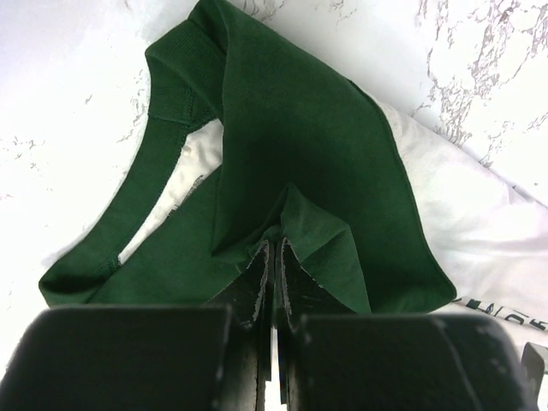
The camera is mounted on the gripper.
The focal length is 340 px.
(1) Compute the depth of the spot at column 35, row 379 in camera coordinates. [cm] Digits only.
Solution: 3.0
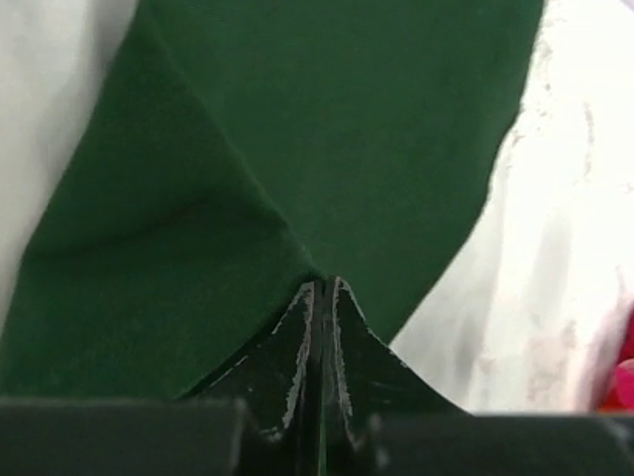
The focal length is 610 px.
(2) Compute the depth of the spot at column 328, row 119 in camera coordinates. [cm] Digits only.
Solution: 22.9
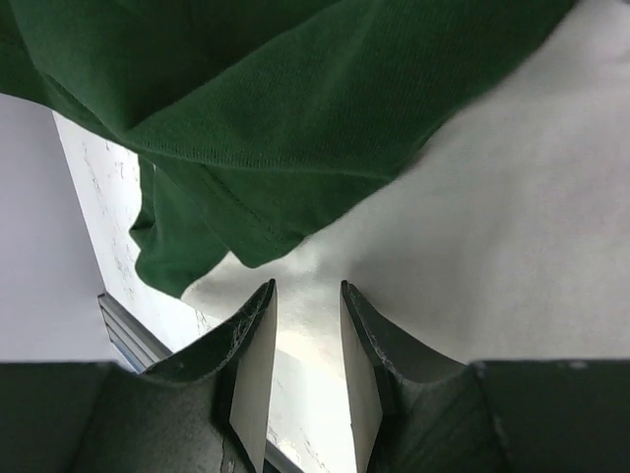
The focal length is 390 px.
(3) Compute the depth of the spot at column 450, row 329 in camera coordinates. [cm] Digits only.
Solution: 12.7
